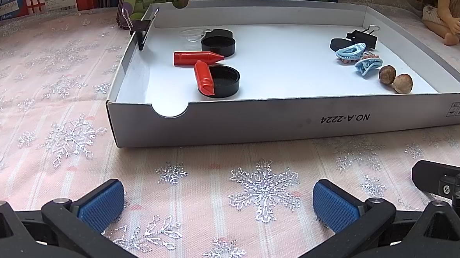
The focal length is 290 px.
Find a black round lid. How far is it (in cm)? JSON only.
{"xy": [218, 40], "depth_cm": 29.3}
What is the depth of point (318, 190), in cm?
13.5
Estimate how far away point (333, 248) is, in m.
0.065
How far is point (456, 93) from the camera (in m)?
0.178
